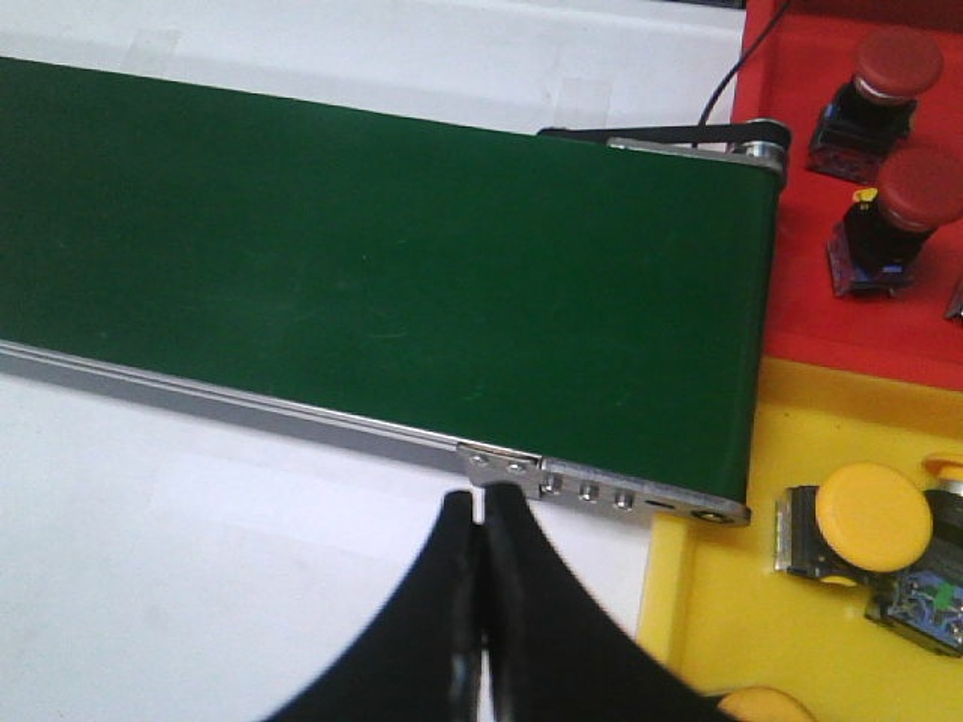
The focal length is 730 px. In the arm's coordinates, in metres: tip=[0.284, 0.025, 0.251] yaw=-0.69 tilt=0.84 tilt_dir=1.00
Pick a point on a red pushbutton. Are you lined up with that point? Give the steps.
Red pushbutton: pixel (921, 179)
Where the gripper would land if lowered straight down: (552, 641)
Gap right in the image: about 0.163 m
Gap up in the image: about 0.169 m
Image right, in the arm's axes = (cos(yaw), sin(yaw)) = (cos(-0.69), sin(-0.69)) = (0.771, -0.637)
Image up, in the arm's axes = (-sin(yaw), cos(yaw)) = (0.637, 0.771)
Move = gap right * image right + gap up * image up = 0.163 * (0.771, -0.637) + 0.169 * (0.637, 0.771) = (0.233, 0.026) m
Target = tip + move = (0.284, 0.025) + (0.233, 0.026) = (0.517, 0.051) m
Distance to move = sqrt(0.233^2 + 0.026^2) = 0.234 m
Lined up (within 0.02 m)? 0.234 >= 0.02, so no
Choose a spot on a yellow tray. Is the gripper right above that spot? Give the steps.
Yellow tray: pixel (730, 623)
Where the gripper would land if lowered straight down: (552, 641)
Gap right in the image: about 0.073 m
Gap up in the image: about 0.011 m
Image right, in the arm's axes = (cos(yaw), sin(yaw)) = (cos(-0.69), sin(-0.69)) = (0.771, -0.637)
Image up, in the arm's axes = (-sin(yaw), cos(yaw)) = (0.637, 0.771)
Move = gap right * image right + gap up * image up = 0.073 * (0.771, -0.637) + 0.011 * (0.637, 0.771) = (0.063, -0.038) m
Target = tip + move = (0.284, 0.025) + (0.063, -0.038) = (0.347, -0.013) m
Distance to move = sqrt(0.063^2 + (-0.038)^2) = 0.074 m
Lined up (within 0.02 m)? 0.074 >= 0.02, so no
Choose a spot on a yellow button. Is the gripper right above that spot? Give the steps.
Yellow button: pixel (874, 519)
Where the gripper would land if lowered straight down: (552, 641)
Gap right in the image: about 0.114 m
Gap up in the image: about 0.035 m
Image right, in the arm's axes = (cos(yaw), sin(yaw)) = (cos(-0.69), sin(-0.69)) = (0.771, -0.637)
Image up, in the arm's axes = (-sin(yaw), cos(yaw)) = (0.637, 0.771)
Move = gap right * image right + gap up * image up = 0.114 * (0.771, -0.637) + 0.035 * (0.637, 0.771) = (0.110, -0.046) m
Target = tip + move = (0.284, 0.025) + (0.110, -0.046) = (0.394, -0.021) m
Distance to move = sqrt(0.110^2 + (-0.046)^2) = 0.119 m
Lined up (within 0.02 m)? 0.119 >= 0.02, so no
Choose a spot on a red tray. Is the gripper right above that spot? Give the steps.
Red tray: pixel (900, 337)
Where the gripper would land if lowered straight down: (552, 641)
Gap right in the image: about 0.174 m
Gap up in the image: about 0.137 m
Image right, in the arm's axes = (cos(yaw), sin(yaw)) = (cos(-0.69), sin(-0.69)) = (0.771, -0.637)
Image up, in the arm's axes = (-sin(yaw), cos(yaw)) = (0.637, 0.771)
Move = gap right * image right + gap up * image up = 0.174 * (0.771, -0.637) + 0.137 * (0.637, 0.771) = (0.221, -0.005) m
Target = tip + move = (0.284, 0.025) + (0.221, -0.005) = (0.505, 0.020) m
Distance to move = sqrt(0.221^2 + (-0.005)^2) = 0.221 m
Lined up (within 0.02 m)? 0.221 >= 0.02, so no
